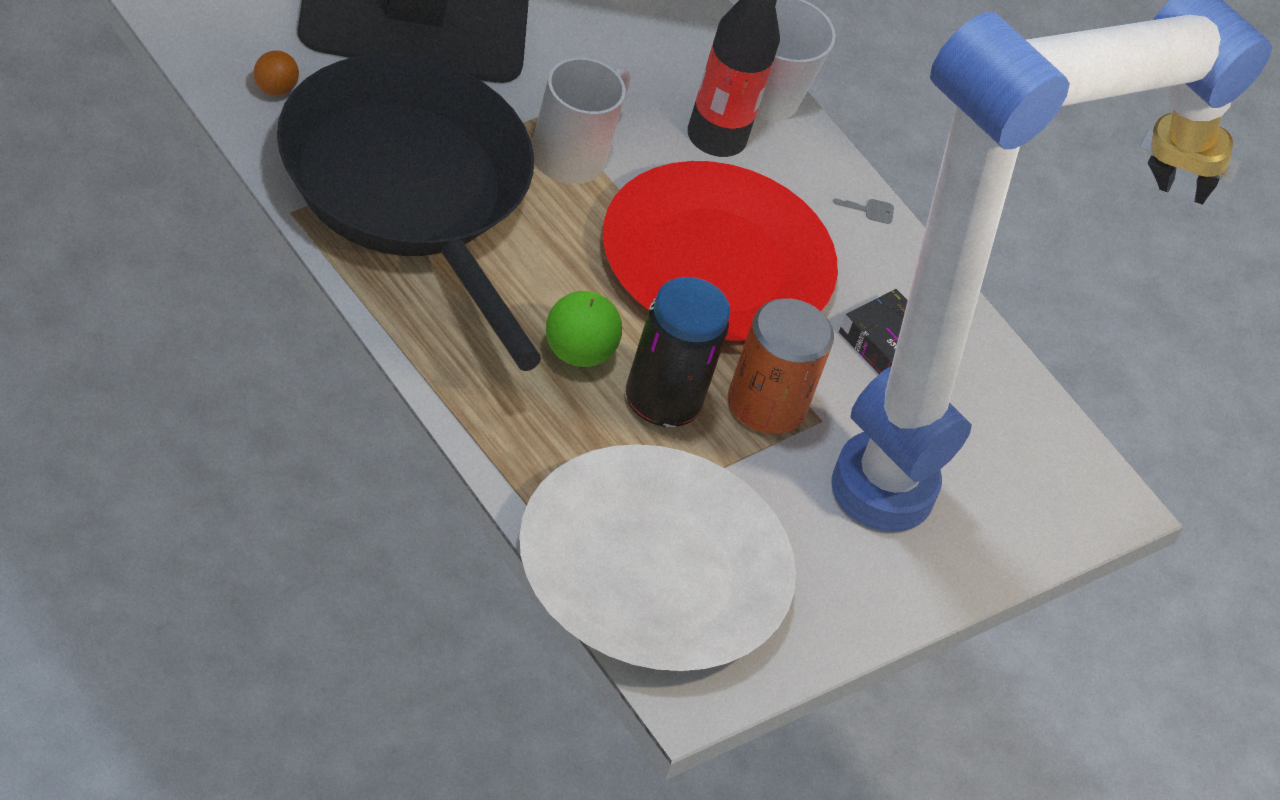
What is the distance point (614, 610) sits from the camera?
2.912 metres

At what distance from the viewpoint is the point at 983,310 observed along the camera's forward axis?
323.7 centimetres

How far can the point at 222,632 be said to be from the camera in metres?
3.764

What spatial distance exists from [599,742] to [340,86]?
90.4 centimetres

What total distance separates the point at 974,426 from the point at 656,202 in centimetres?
36.9

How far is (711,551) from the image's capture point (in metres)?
2.975

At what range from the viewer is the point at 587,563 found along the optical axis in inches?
115.71

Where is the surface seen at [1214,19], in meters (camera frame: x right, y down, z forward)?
(0.477, -0.316, 2.835)

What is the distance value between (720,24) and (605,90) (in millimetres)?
125

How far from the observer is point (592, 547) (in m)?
2.951

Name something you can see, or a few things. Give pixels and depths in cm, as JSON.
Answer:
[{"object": "can", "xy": [780, 366], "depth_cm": 300.6}]

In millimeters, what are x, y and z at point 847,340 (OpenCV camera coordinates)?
(193, -55, 3174)

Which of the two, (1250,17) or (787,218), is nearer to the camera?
(787,218)

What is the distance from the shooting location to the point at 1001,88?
2568mm

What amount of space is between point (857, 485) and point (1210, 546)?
122.8 cm

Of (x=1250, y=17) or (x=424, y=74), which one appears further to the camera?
(x=1250, y=17)

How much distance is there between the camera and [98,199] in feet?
13.562

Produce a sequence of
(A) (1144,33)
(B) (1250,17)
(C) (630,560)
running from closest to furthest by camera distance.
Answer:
(A) (1144,33) < (C) (630,560) < (B) (1250,17)
